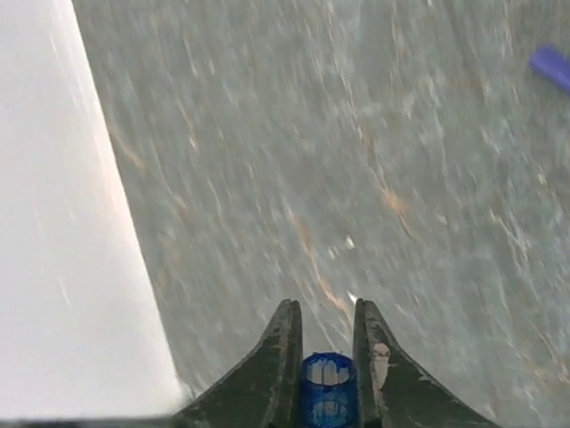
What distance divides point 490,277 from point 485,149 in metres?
0.080

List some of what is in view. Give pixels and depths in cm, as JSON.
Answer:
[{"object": "blue cap", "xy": [327, 394], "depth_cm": 11.1}, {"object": "loose cap", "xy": [561, 71], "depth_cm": 26.4}]

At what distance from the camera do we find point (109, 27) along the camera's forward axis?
558mm

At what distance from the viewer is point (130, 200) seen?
2.113 ft

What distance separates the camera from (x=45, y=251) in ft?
2.066

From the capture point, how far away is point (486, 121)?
0.309 metres

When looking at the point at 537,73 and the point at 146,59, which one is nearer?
the point at 537,73

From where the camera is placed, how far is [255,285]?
0.528 m

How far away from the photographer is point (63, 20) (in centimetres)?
61.3

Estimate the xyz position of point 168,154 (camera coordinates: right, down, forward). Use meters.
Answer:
(-0.109, -0.055, 0.559)

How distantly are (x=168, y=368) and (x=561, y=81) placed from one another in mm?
615

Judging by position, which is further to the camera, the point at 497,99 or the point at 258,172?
the point at 258,172

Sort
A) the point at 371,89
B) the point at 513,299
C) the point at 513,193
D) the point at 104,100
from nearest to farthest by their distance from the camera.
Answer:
the point at 513,193
the point at 513,299
the point at 371,89
the point at 104,100

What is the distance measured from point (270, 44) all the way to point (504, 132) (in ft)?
0.605

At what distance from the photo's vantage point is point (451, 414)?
0.076 m

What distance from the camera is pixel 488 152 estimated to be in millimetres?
315

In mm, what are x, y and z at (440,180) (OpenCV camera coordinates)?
(95, -21, 345)

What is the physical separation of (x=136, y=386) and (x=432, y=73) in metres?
0.557
